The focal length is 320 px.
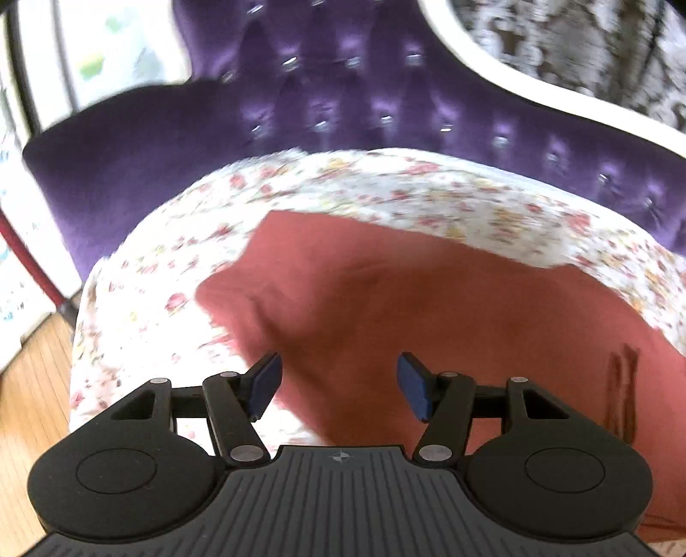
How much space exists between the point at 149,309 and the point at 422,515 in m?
0.298

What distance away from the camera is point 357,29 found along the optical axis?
0.395 m

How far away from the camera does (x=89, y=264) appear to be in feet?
1.091

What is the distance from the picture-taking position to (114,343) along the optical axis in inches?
9.38

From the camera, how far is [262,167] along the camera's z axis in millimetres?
429

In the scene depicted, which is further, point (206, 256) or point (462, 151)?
point (462, 151)

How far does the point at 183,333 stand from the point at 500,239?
329mm

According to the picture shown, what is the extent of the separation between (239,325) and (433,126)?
17.16 inches

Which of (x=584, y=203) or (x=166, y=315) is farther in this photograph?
(x=584, y=203)

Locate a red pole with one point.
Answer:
(25, 256)

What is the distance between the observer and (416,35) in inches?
15.47

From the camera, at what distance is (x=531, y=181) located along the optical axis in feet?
1.375

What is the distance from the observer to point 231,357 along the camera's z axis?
9.18 inches

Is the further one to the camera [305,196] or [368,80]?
[368,80]

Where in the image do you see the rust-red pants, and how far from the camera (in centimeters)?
(386, 300), 25.1 centimeters

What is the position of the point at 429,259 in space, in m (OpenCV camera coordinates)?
(0.076, -0.026, 0.274)

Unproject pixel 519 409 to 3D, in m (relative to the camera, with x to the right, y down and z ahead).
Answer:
(0.047, 0.032, 0.072)

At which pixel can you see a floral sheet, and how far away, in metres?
[386,184], 0.404 metres

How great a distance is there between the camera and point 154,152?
0.368 meters

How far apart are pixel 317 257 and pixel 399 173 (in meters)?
0.217
